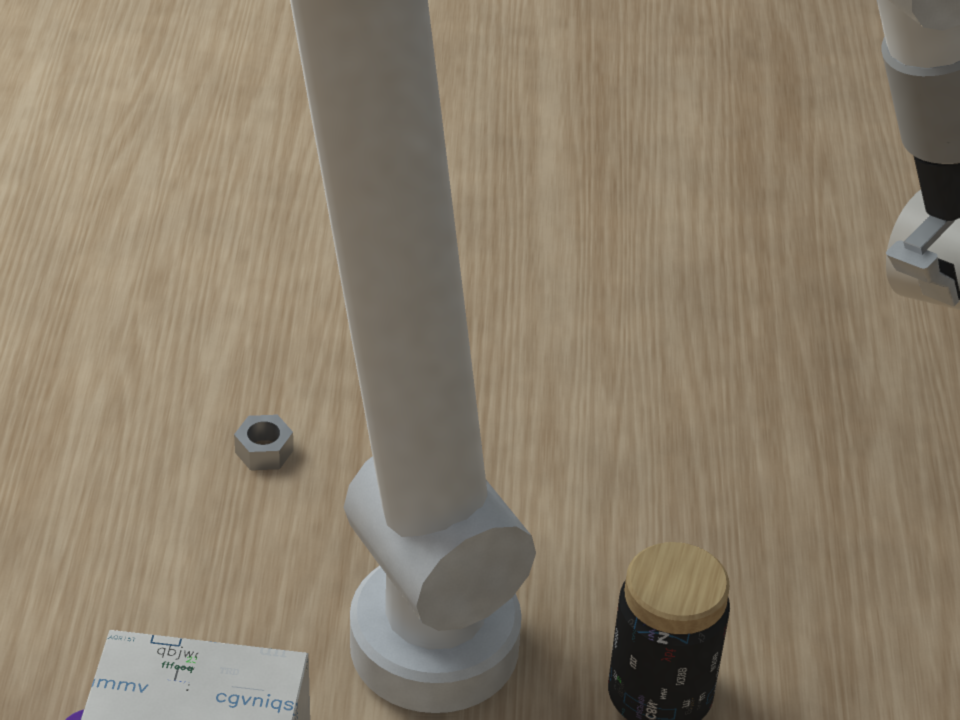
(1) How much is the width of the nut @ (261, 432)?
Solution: approximately 0.1 ft
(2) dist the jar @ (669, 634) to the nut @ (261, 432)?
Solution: approximately 1.1 ft
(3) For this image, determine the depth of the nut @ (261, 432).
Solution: approximately 4.4 ft
